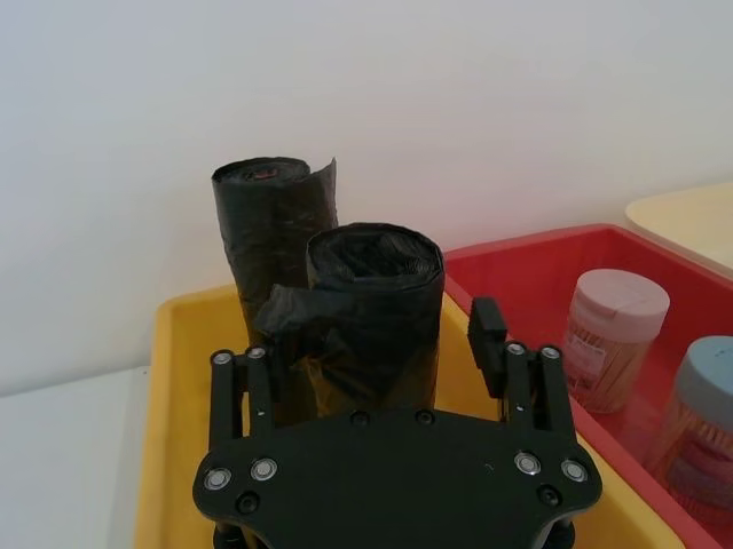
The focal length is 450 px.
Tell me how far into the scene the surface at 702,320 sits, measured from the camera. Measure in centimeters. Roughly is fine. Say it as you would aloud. Thirty-two centimetres
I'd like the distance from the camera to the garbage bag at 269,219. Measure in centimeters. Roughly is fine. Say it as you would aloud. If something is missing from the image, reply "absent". Twenty-one centimetres
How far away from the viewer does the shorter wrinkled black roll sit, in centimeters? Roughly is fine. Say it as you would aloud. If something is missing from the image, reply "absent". Fourteen centimetres
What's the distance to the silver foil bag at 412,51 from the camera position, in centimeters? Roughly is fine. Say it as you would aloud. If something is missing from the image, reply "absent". absent
